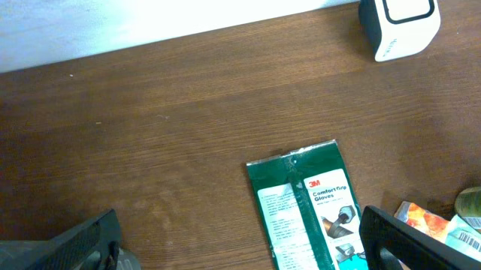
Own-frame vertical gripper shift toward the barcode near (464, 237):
down
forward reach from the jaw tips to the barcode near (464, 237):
14.6 cm
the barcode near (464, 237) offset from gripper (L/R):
right: 28.1 cm
